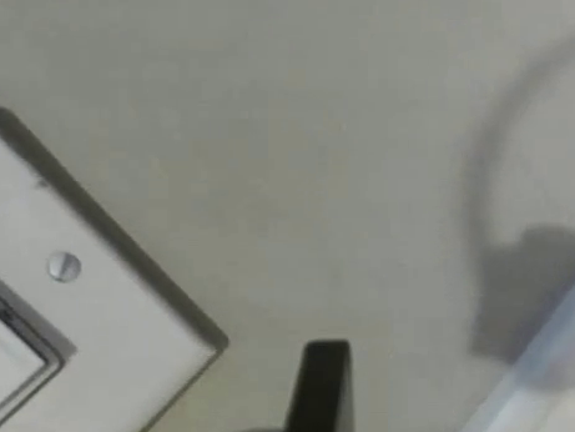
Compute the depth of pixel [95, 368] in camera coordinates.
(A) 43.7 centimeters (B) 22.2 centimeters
(B)
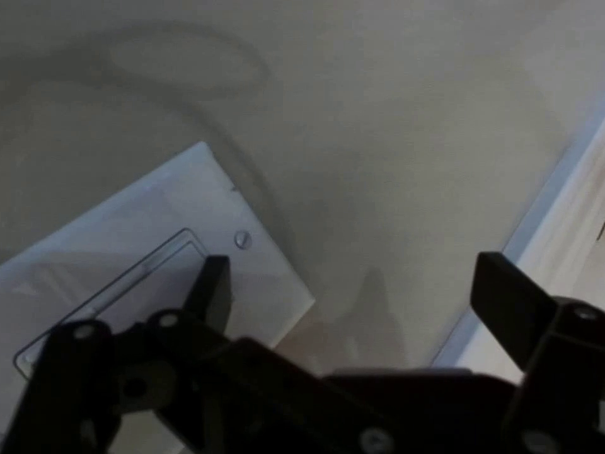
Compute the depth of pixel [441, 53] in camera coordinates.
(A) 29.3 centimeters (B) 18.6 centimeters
(A)
